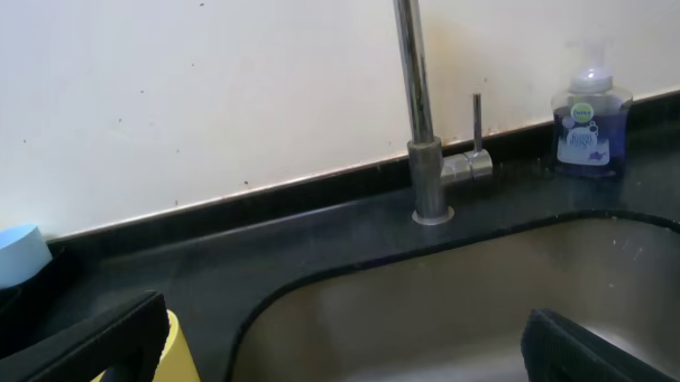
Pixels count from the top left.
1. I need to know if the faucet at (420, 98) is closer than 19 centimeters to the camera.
No.
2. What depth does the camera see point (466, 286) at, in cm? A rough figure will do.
36 centimeters.
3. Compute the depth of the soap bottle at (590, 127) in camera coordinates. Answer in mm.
391 millimeters.
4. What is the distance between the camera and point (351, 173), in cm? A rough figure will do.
46 centimeters.
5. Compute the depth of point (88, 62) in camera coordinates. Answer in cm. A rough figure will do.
42 centimeters.
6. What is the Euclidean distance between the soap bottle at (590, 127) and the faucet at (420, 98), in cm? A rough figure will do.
20 centimeters.
